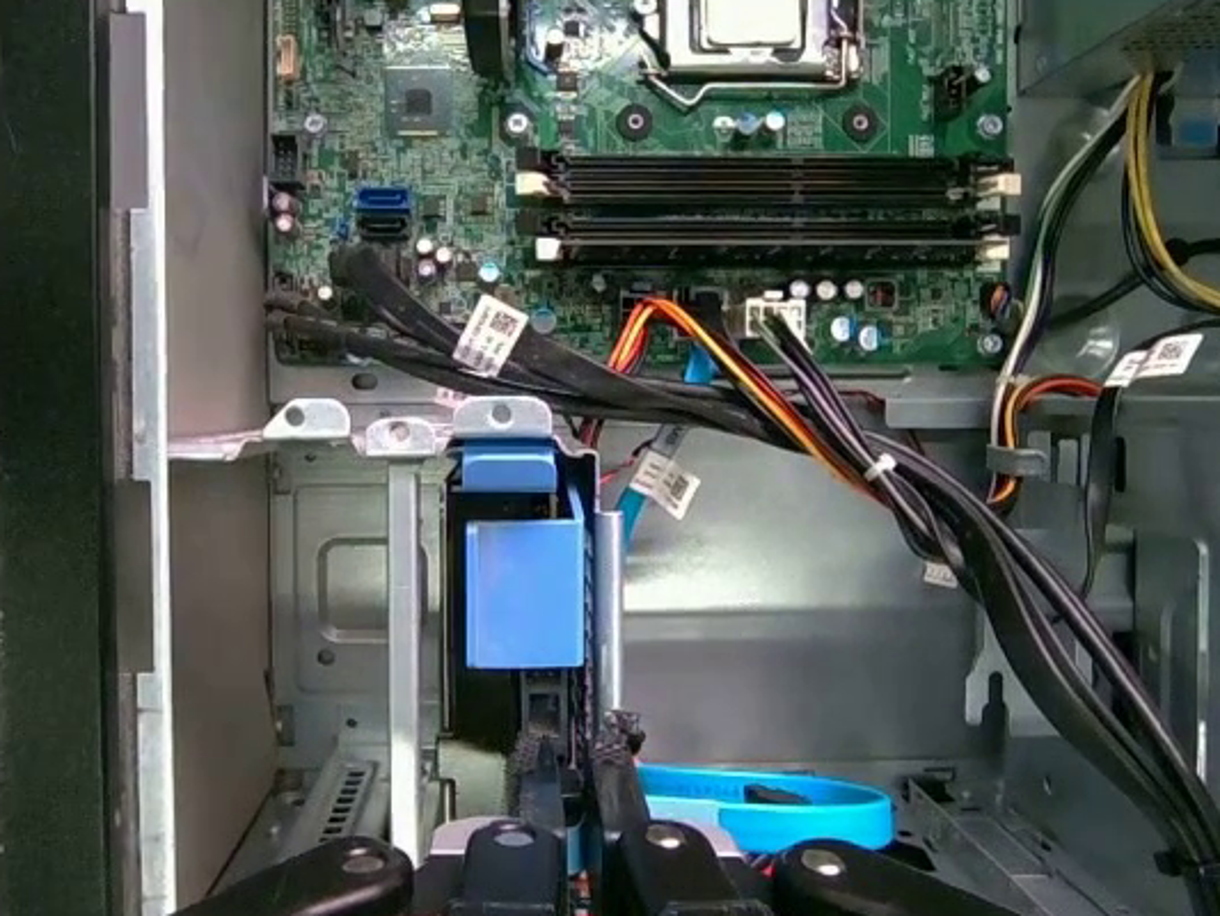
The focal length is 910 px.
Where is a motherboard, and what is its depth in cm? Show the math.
Position in the image: (589, 88)
Endpoints: (271, 114), (1008, 114)
Span in pixels = 1008 - 271 = 737 px
Actual span ≈ 24.4 cm
Distance = focal length × actual span / span in pixels = 910 × 24.4 / 737 = 30.1 cm
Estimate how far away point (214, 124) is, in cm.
24.2
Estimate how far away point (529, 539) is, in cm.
16.0
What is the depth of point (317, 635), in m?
0.31
